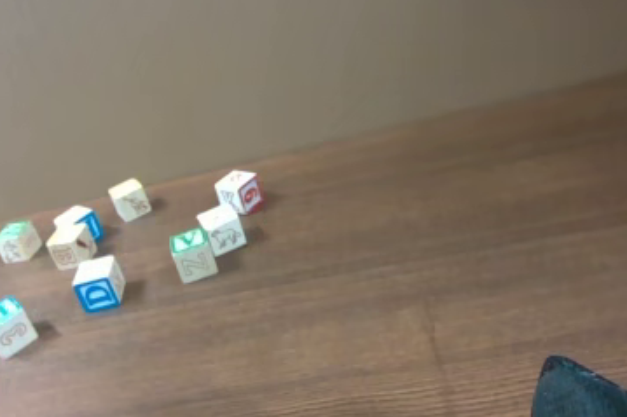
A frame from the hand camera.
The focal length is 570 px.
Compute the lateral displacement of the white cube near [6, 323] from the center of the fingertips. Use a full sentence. The left-right offset of the white cube near [6, 323] with respect to the end effector is 19.3 centimeters to the left.
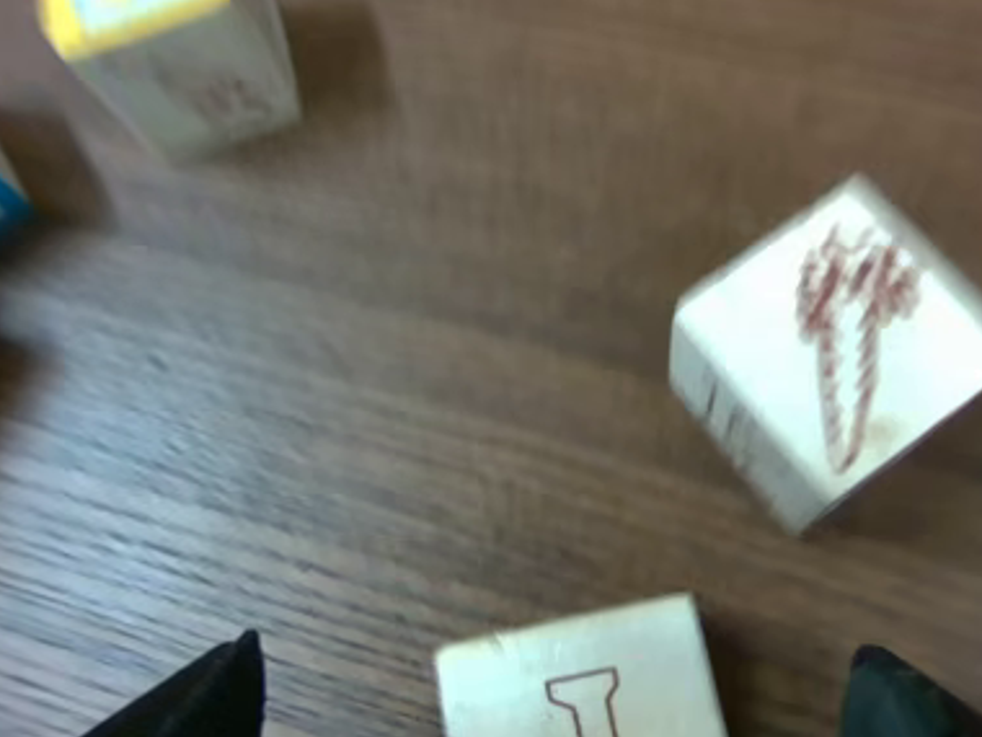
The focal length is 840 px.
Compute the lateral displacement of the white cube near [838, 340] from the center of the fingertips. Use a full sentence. The left-right offset of the white cube near [838, 340] with respect to the end effector is 3.5 centimeters to the right.
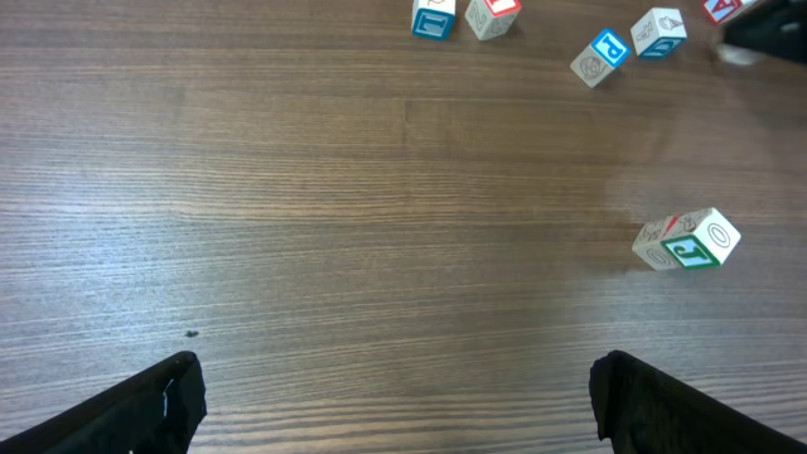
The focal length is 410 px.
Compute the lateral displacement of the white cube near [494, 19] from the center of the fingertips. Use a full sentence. The left-right offset of the white cube near [494, 19] with respect to the end effector is 7.4 centimeters to the right.
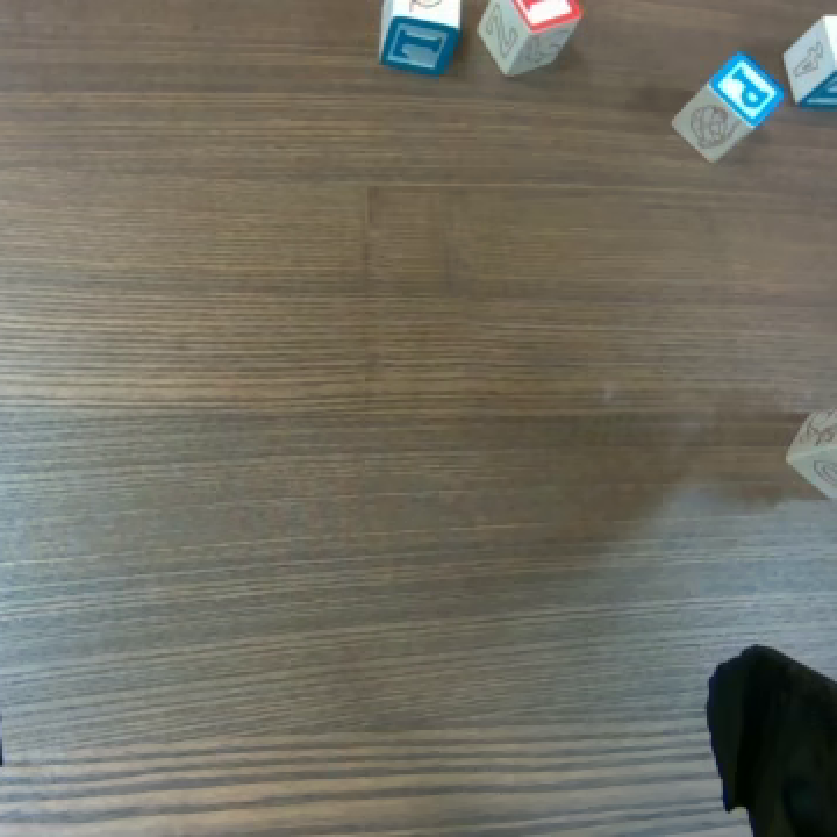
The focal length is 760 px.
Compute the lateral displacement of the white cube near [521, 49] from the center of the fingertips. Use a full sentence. The left-right offset of the white cube near [521, 49] with respect to the end effector is 7.0 centimeters to the right.
